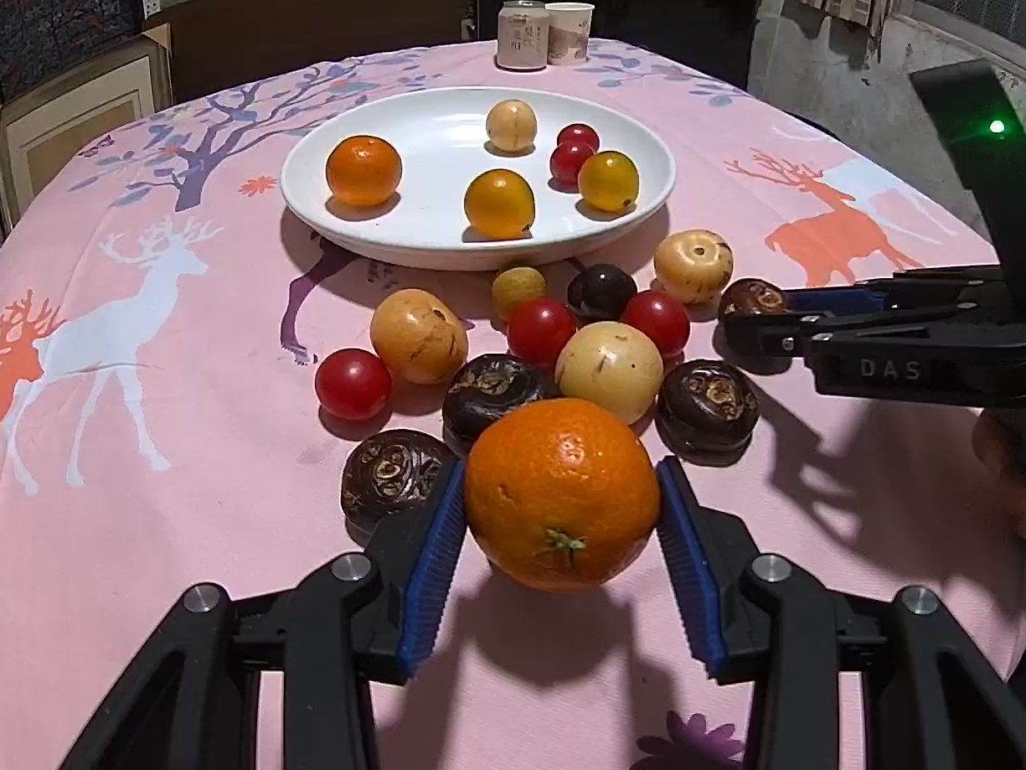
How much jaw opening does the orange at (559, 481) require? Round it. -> ~4 cm.
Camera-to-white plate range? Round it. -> ~38 cm.
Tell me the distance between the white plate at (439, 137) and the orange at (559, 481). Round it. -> ~36 cm.
